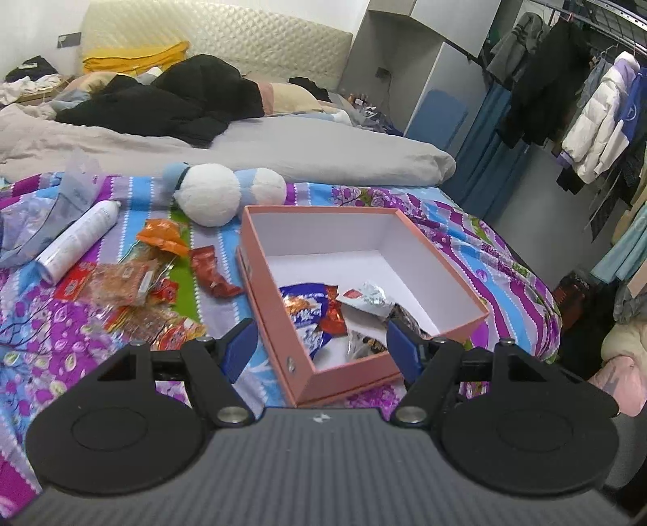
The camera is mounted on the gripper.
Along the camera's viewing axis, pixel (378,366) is fourteen inches out.
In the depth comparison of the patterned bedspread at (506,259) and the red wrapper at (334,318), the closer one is the red wrapper.
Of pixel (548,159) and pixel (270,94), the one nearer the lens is pixel (270,94).
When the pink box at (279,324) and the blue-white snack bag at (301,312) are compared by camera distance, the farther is the blue-white snack bag.
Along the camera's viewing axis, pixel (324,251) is twenty-five inches out.
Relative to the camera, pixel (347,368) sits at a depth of twelve inches.
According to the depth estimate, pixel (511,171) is eighty inches from the camera.
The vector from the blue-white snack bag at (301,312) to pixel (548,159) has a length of ninety-three inches.
